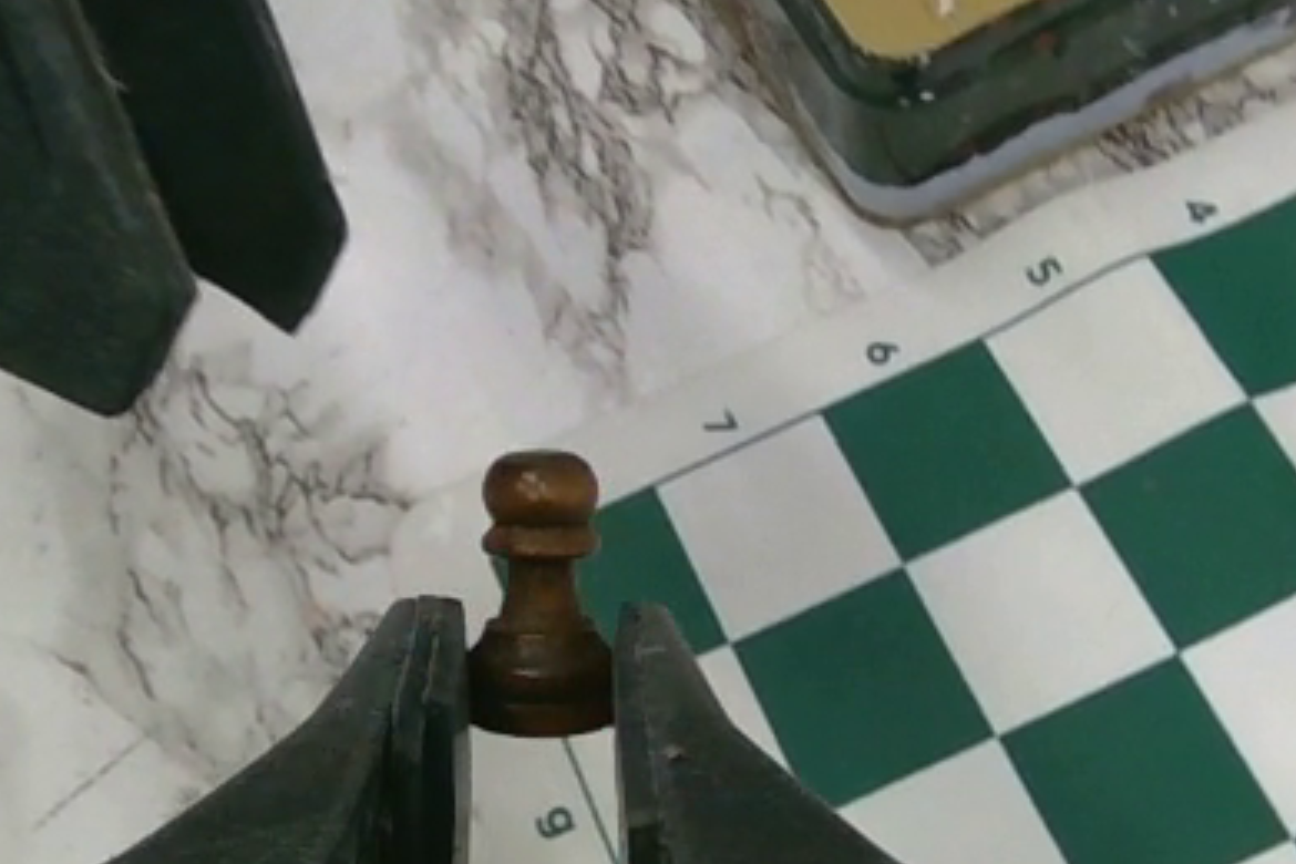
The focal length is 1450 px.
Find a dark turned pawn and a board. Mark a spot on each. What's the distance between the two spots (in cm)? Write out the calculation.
Dark turned pawn: pixel (543, 649), depth ≈ 14.0 cm
Board: pixel (1257, 549), depth ≈ 27.1 cm
Gap in the image plane ≈ 13.0 cm
Depth gap = 27.1 - 14.0 = 13.1 cm
Total distance = sqrt(gap in the image plane^2 + depth gap^2) = sqrt(13.0^2 + 13.1^2) = 18.5 cm
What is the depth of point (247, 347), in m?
0.330
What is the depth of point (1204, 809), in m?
0.254
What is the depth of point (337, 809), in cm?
8.9
